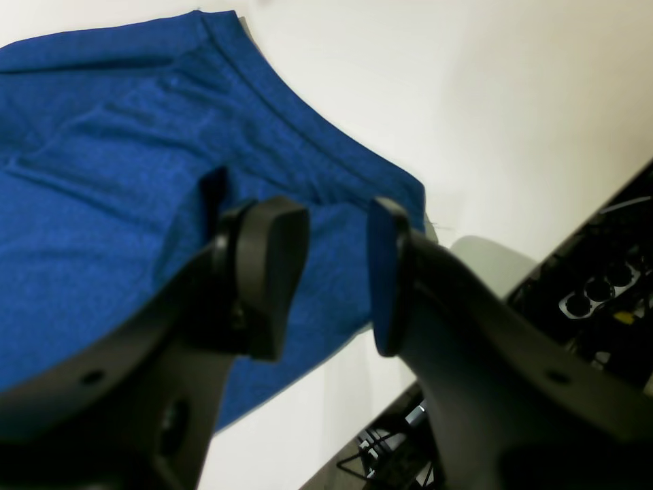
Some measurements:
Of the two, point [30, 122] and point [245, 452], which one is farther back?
point [30, 122]

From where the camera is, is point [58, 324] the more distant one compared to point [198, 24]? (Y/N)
Y

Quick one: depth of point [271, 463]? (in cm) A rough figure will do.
19 cm

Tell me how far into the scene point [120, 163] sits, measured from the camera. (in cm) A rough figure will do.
26 cm

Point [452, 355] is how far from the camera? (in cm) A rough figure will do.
7 cm

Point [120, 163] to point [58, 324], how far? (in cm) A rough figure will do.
13 cm

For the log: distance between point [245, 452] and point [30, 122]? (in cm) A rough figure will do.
31 cm

